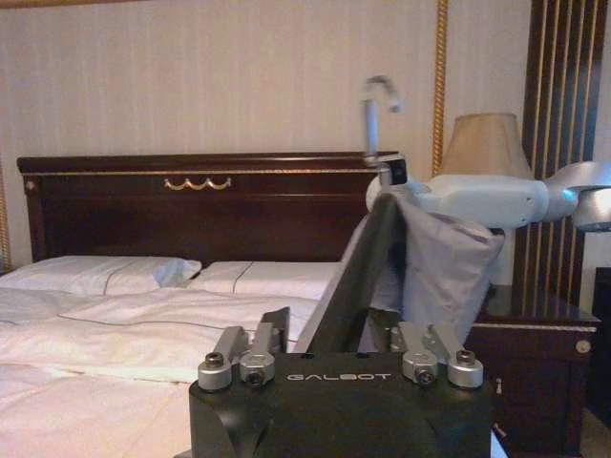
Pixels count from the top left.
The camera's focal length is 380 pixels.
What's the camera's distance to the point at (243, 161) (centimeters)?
about 183.3cm

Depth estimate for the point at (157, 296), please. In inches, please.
about 49.0in

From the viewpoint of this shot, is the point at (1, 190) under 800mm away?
no

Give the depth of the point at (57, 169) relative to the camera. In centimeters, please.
about 194.5cm

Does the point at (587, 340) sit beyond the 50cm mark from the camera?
yes

